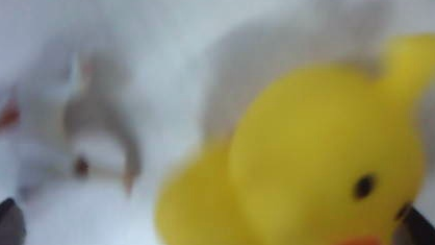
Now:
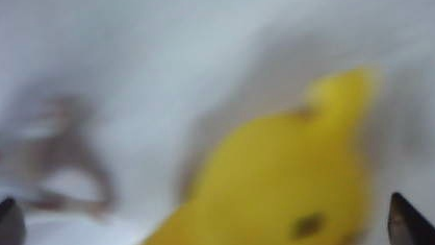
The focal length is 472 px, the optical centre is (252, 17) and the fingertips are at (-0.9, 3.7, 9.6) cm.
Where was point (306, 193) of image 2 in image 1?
[370, 150]
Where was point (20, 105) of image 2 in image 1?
[44, 60]
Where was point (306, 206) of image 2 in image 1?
[370, 164]
